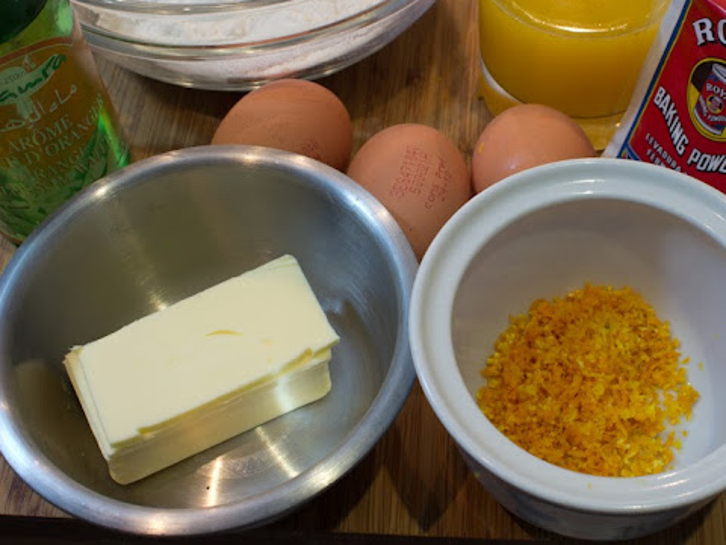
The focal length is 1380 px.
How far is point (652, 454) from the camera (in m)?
0.514
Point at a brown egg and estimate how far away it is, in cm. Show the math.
Pixel: (291, 121)
Endpoints: (227, 114), (351, 129)
Apparent size = sqrt((351 - 227)**2 + (129 - 114)**2) = 125 px
True size ~ 5.3 cm
Distance = focal length * true size / apparent size = 1380 * 5.3 / 125 = 58.5 cm
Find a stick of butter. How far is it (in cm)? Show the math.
Pixel: (203, 368)
Endpoints: (91, 426), (321, 311)
Apparent size = sqrt((321 - 91)**2 + (426 - 311)**2) = 257 px
True size ~ 9.9 cm
Distance = focal length * true size / apparent size = 1380 * 9.9 / 257 = 53.2 cm
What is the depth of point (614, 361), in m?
0.534
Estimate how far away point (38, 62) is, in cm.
52.9
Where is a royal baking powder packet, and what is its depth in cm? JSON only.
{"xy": [723, 94], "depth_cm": 54.4}
